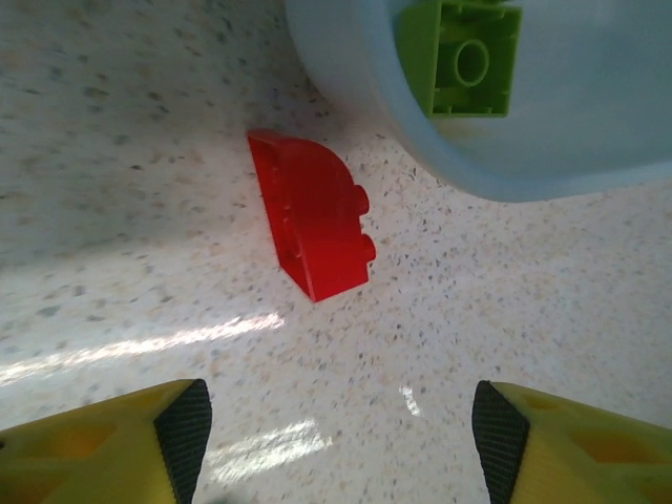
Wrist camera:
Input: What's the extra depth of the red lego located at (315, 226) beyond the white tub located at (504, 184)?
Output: 1 in.
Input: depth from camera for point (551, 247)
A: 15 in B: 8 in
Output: B
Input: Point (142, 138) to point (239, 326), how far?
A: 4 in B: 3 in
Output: B
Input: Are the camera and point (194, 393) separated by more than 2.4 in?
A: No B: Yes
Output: B
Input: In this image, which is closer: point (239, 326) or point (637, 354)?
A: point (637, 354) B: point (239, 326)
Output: B
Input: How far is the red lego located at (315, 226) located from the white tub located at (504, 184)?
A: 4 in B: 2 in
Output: B
